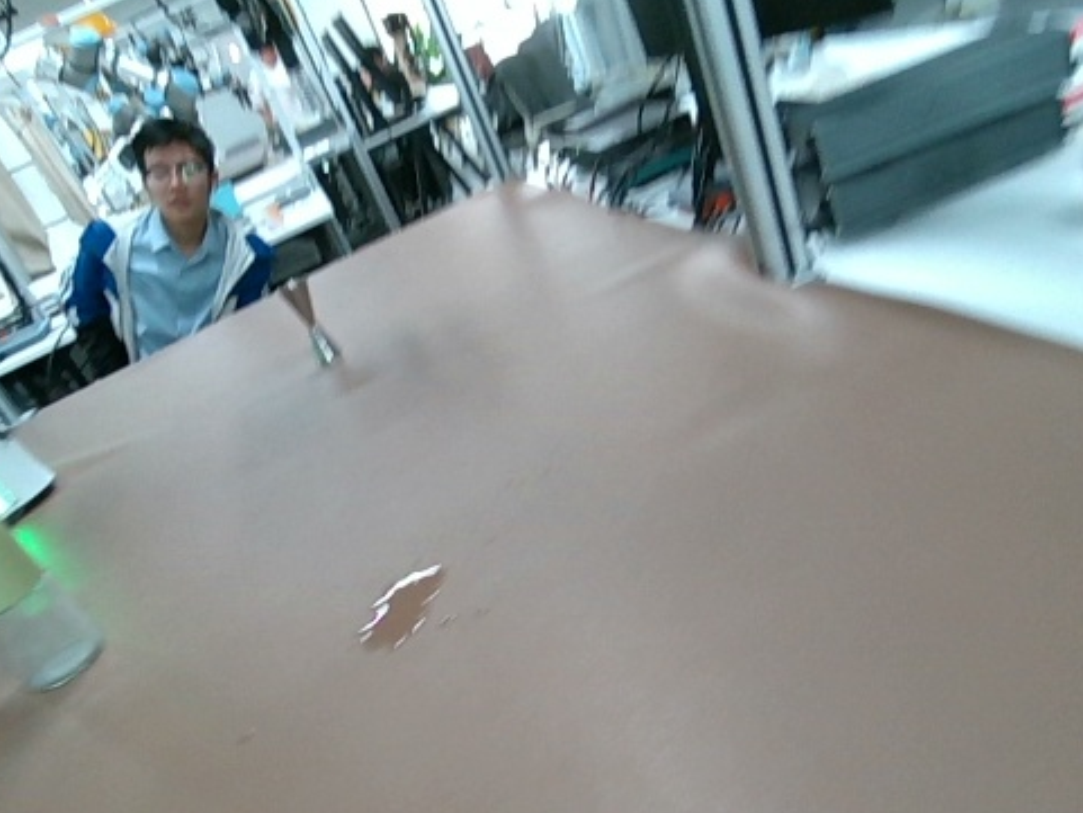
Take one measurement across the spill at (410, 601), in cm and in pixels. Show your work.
Physical span ≈ 8.3 cm
Edges: (367, 646), (443, 569)
Apparent span = √((443 - 367)² + (646 - 569)²) = 108 px
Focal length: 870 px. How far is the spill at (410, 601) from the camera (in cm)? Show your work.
Distance = focal length × physical span / apparent span = 870 × 8.3 / 108 = 66.9 cm
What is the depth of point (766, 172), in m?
0.787
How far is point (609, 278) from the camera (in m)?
1.078
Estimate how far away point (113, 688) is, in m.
0.713
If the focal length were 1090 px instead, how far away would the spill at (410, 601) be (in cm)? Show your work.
Distance = focal length × physical span / apparent span = 1090 × 8.3 / 108 = 83.8 cm
